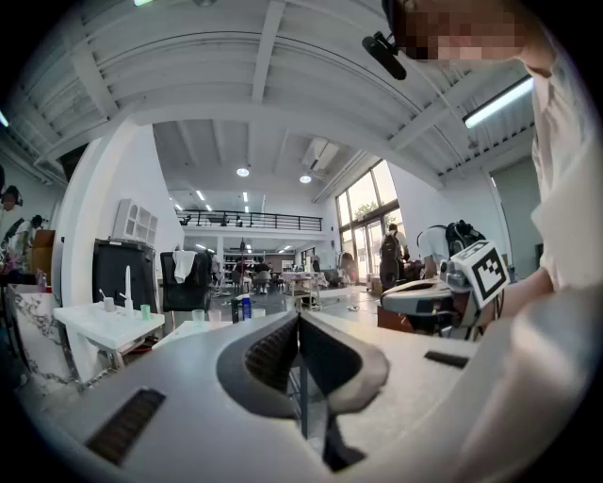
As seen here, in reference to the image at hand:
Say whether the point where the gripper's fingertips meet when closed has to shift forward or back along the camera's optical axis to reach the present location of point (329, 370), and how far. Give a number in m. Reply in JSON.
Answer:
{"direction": "back", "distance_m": 0.041}

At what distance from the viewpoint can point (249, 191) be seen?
6.311 metres

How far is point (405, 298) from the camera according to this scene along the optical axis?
0.161m

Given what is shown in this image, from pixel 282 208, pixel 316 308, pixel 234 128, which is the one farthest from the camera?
pixel 282 208

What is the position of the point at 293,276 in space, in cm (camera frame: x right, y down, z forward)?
(-10.5, 65.7, 260.3)

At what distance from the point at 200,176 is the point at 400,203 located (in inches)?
304.21

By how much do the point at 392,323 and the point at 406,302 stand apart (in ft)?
4.196

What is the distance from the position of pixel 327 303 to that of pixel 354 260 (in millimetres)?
2836

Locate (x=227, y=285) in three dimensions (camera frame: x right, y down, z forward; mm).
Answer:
(-2893, 1767, 5270)

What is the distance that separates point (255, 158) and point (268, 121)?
17.595ft

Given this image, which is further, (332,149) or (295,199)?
(295,199)

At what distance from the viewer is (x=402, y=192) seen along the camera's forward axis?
3266mm

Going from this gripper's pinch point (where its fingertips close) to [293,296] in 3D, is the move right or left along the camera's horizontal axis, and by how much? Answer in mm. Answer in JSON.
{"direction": "left", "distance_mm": 95}

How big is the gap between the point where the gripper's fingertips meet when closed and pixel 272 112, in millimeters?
1810

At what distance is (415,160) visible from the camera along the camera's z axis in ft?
5.966

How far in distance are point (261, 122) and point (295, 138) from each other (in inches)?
177.36

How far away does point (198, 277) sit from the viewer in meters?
1.265

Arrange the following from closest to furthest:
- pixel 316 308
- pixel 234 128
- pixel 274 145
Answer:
pixel 316 308 < pixel 234 128 < pixel 274 145

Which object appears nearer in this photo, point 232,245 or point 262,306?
point 262,306

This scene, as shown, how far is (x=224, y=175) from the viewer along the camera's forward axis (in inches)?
225.72

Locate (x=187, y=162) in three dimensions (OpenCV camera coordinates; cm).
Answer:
(-493.4, -351.5, 488.1)

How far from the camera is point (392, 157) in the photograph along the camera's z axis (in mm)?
1720

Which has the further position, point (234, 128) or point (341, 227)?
point (341, 227)

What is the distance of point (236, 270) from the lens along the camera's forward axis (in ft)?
14.022

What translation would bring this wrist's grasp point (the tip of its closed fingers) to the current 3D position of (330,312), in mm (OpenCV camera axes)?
(568, 1264, 2333)

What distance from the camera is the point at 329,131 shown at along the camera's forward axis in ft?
4.740

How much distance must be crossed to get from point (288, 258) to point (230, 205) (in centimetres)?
392.7
